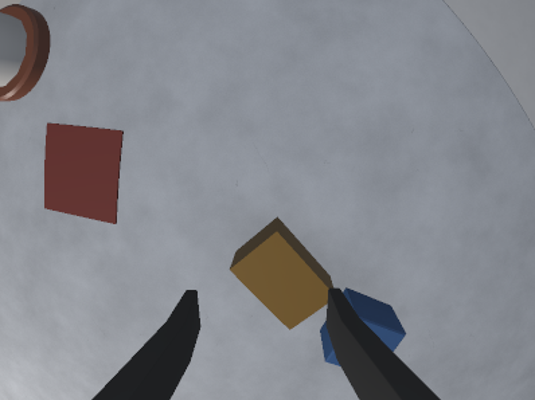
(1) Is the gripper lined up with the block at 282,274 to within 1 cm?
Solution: No.
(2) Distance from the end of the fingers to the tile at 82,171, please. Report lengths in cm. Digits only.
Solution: 20.9
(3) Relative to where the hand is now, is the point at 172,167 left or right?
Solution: left
